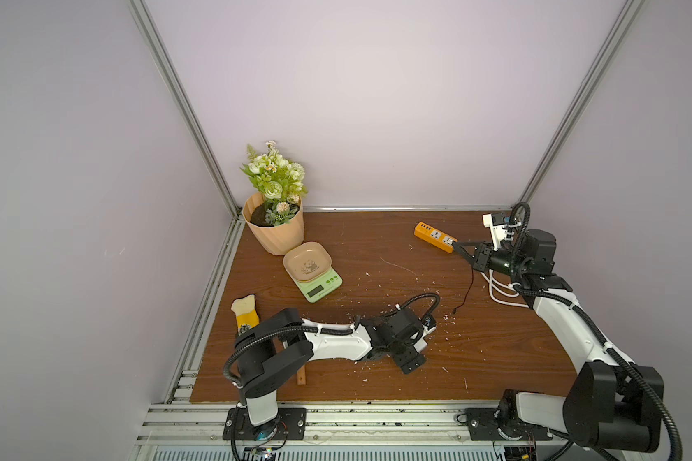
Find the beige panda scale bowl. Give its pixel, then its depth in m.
(307, 260), 1.029 m
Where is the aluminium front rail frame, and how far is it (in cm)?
(328, 423), 76.6 cm
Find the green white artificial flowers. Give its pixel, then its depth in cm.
(280, 181), 94.0 cm
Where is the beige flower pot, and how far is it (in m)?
(288, 238), 0.992 m
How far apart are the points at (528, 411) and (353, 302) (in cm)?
53.0
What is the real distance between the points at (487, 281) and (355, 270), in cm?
44.9
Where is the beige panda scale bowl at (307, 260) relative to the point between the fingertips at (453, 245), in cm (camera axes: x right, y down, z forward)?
-43.1, 6.1, 23.6
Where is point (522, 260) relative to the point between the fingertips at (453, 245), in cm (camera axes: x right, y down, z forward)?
9.8, 2.9, -15.5
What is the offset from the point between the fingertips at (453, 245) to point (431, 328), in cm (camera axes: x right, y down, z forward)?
-6.5, 21.5, -2.0
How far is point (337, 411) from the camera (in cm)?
78.4
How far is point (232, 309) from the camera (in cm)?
94.0
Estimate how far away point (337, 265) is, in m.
1.075
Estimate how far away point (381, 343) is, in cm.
64.0
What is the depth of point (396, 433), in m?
0.740
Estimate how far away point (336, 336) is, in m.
0.548
